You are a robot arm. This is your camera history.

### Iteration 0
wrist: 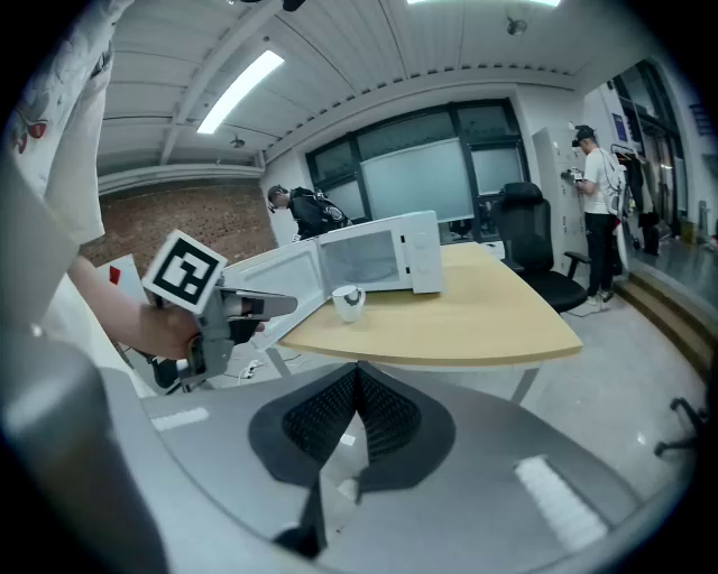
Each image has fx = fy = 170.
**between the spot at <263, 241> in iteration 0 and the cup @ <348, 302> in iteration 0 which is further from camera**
The spot at <263, 241> in iteration 0.

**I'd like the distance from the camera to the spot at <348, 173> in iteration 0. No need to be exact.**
2.6 m.


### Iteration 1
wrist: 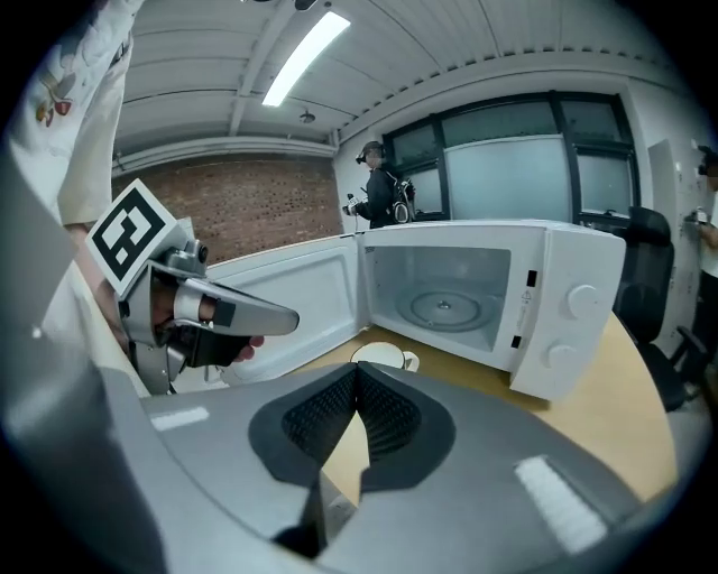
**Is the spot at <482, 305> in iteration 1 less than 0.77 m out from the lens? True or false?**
True.

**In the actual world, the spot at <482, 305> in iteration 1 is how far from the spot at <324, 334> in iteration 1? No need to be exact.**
0.4 m.

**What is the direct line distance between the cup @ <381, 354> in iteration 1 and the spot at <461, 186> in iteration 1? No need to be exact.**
2.5 m.

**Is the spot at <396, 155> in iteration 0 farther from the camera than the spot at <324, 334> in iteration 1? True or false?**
True.

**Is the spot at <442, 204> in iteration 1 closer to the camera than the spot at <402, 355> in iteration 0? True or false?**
False.

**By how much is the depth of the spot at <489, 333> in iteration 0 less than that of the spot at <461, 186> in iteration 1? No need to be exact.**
1.6 m.

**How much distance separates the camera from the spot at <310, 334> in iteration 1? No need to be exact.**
0.4 m.

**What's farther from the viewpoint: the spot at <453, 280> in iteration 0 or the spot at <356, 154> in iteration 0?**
The spot at <356, 154> in iteration 0.

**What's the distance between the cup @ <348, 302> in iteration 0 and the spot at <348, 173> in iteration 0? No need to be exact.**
2.9 m.

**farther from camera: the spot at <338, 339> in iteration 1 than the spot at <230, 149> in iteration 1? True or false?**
False.

